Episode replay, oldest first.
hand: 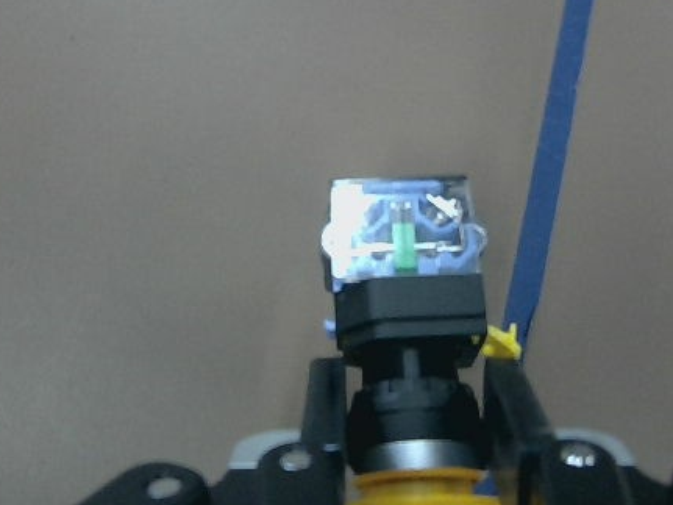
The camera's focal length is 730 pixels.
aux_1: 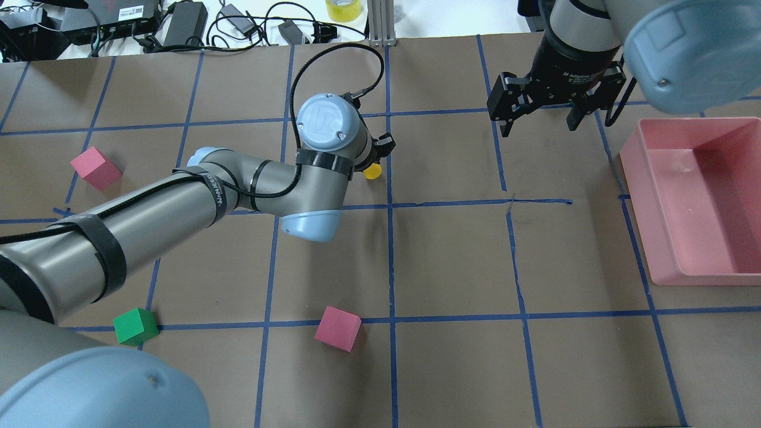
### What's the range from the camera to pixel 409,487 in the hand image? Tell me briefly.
The depth is 5.5 inches.

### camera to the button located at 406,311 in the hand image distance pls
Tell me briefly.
Approximately 5.9 inches.

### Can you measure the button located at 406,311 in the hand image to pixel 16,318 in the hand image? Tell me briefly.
roughly 4.4 inches

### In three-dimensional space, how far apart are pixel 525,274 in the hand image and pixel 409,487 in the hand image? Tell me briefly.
Approximately 3.8 inches.

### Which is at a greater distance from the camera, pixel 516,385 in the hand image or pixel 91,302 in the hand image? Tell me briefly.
My answer is pixel 91,302 in the hand image.

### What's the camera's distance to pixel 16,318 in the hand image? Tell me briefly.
Depth: 7.8 inches.

